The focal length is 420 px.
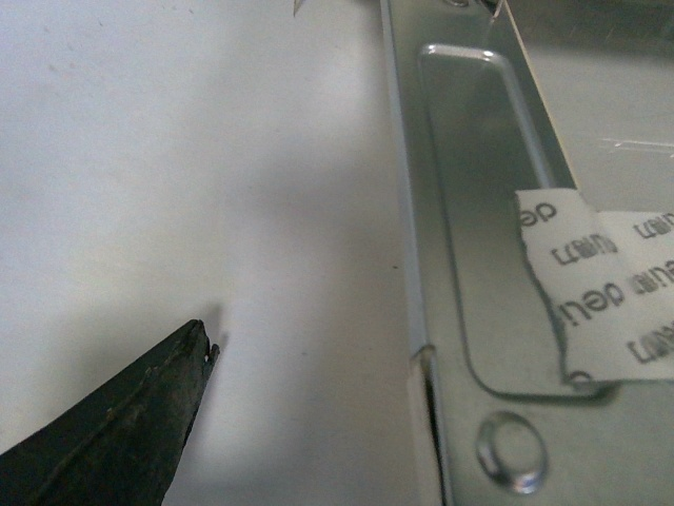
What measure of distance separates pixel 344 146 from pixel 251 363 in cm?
8.0

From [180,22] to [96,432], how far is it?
0.158 m

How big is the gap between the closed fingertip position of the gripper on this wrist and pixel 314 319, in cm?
2.3

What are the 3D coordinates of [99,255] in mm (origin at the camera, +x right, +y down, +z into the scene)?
(-68, -1, 119)

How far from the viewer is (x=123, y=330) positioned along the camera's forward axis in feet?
0.363

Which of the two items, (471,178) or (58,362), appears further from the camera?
(58,362)

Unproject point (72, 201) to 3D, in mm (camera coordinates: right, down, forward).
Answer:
(-80, -17, 125)

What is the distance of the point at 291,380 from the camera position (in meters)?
0.110

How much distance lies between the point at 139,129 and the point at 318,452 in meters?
0.116

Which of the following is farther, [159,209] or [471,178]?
[159,209]

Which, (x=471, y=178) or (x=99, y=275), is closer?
(x=471, y=178)

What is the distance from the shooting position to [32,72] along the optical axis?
5.72 inches

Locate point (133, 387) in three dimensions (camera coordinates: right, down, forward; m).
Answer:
(-0.036, 0.023, 0.074)

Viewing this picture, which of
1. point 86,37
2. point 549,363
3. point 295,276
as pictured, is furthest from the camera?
point 86,37

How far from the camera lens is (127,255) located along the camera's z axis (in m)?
0.120

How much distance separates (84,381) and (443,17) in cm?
12.6

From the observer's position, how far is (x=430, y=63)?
9.3 centimetres

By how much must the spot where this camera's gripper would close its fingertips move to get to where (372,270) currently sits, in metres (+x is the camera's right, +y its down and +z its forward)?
(0.002, -0.018, 0.025)

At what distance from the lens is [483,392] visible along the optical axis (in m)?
0.061

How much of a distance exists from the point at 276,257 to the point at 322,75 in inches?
3.12

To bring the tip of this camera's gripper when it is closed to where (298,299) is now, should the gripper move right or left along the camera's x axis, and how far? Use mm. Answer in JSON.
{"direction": "left", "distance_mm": 20}

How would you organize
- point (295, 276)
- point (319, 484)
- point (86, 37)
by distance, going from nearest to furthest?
point (319, 484), point (295, 276), point (86, 37)

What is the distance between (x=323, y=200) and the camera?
136 mm

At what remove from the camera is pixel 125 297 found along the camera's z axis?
115 mm

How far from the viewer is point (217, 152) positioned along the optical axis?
0.139 meters

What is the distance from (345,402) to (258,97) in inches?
4.30

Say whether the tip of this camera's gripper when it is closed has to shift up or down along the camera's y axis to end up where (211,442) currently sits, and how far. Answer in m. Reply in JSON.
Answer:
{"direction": "down", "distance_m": 0.023}
